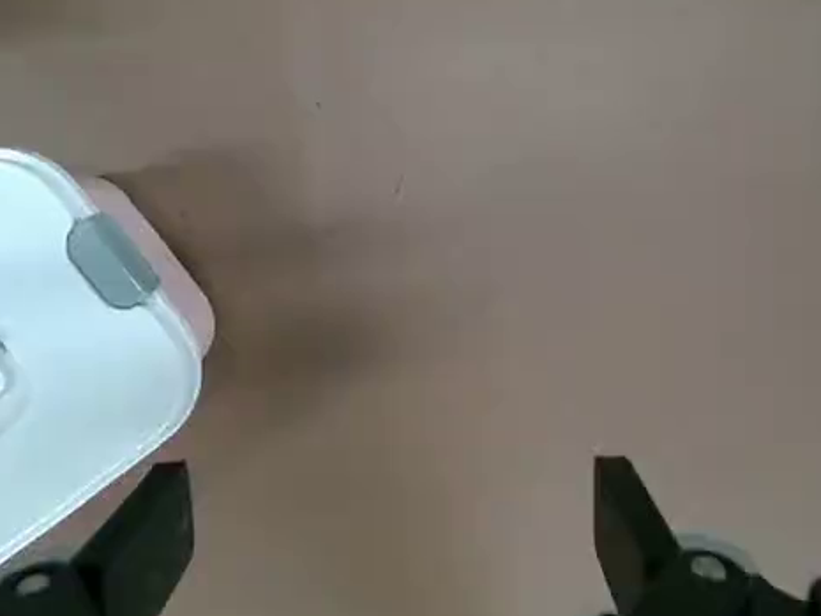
Q: What lateral correction lines the TCP up with the lid at column 36, row 360? Answer in a sentence.
A: The horizontal offset in the image from the tool tip to the lid at column 36, row 360 is 27.0 cm to the left.
Q: How far away from the viewer does the lid at column 36, row 360 sit? Answer in a sentence.
A: The picture puts the lid at column 36, row 360 at a depth of 46.9 cm.
